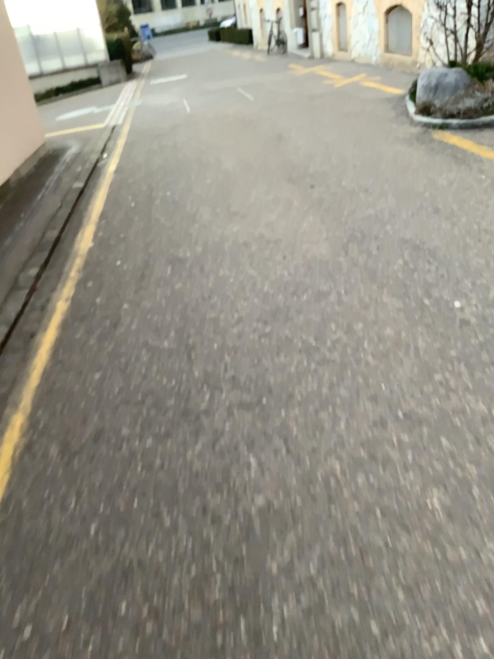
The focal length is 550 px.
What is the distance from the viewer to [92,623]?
1.42 m

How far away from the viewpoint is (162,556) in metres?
1.56

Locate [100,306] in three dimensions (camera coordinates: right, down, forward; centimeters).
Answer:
(-81, -9, 310)

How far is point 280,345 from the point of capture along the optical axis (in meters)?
2.43

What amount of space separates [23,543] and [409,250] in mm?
2390

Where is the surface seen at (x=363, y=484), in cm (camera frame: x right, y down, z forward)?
(35, 49, 167)

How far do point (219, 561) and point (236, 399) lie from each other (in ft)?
2.38

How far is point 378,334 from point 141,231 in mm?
2346

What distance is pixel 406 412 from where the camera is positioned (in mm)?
1923

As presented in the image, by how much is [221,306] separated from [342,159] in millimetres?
2657

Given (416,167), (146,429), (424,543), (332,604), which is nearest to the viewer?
(332,604)

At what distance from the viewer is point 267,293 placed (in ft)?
9.50

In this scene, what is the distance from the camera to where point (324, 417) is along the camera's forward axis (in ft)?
6.47

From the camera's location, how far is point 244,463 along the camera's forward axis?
72.0 inches

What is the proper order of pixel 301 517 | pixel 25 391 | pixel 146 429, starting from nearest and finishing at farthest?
1. pixel 301 517
2. pixel 146 429
3. pixel 25 391

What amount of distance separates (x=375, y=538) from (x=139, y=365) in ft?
4.40

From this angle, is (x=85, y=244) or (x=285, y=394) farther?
(x=85, y=244)

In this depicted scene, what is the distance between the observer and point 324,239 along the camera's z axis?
135 inches

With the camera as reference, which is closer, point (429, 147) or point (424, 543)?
point (424, 543)

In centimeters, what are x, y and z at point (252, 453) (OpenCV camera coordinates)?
(2, 44, 187)

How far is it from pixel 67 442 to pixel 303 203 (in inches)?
104

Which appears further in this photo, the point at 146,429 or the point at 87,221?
the point at 87,221

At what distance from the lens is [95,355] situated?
8.61 ft
